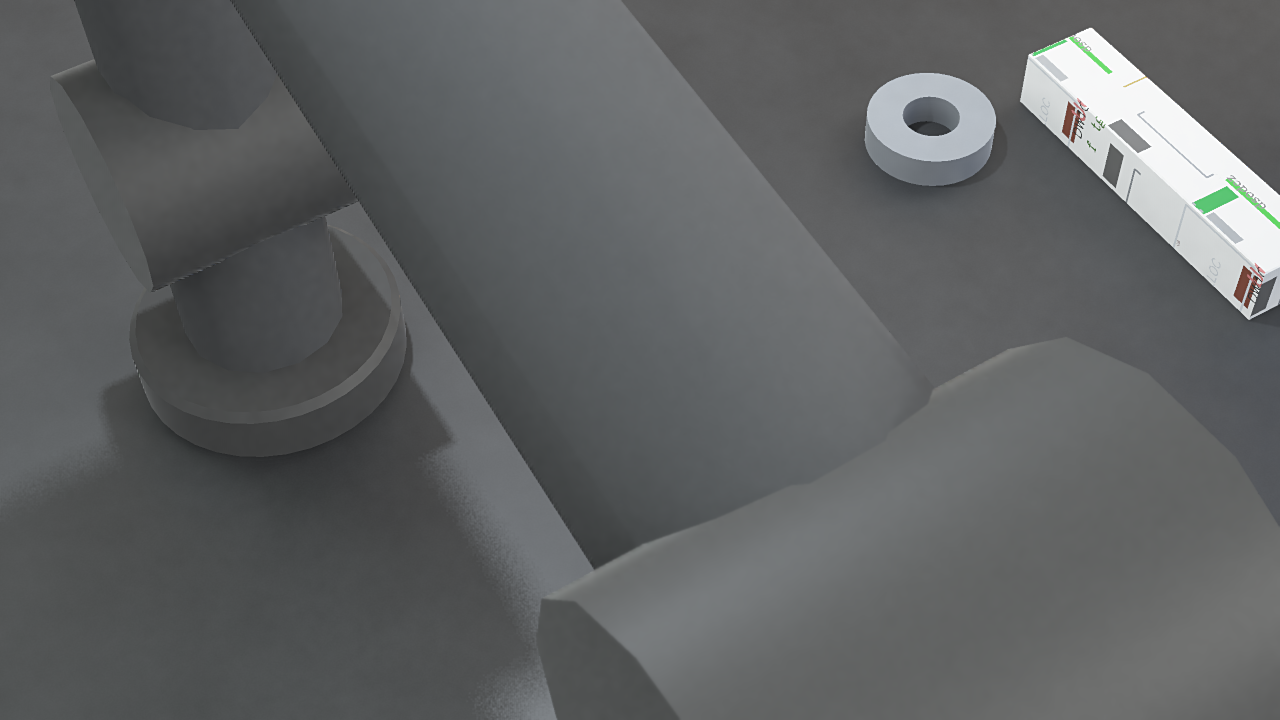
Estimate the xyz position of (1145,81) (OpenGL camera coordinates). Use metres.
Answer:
(0.280, 0.154, -1.044)

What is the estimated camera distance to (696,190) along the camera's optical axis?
393 mm

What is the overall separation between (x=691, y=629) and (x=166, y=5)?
0.519 m

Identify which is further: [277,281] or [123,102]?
[277,281]

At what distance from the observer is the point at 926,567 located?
1.071ft

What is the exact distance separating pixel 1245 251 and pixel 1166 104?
0.112 metres

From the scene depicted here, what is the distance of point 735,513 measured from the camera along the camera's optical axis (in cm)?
34.9

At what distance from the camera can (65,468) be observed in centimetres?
93.7

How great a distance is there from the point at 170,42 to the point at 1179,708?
56.2cm

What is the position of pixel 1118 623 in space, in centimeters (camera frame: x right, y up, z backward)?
(8.3, -4.6, -32.5)

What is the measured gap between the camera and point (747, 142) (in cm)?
107.3

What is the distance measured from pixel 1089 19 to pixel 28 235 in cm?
63.0

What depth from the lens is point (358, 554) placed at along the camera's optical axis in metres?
0.901

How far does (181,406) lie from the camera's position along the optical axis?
91.9 centimetres

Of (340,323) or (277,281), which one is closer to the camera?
(277,281)

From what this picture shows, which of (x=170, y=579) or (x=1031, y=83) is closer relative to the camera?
(x=170, y=579)

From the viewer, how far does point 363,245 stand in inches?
38.61

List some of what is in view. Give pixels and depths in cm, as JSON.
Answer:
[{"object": "box", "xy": [1161, 165], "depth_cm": 100.3}]
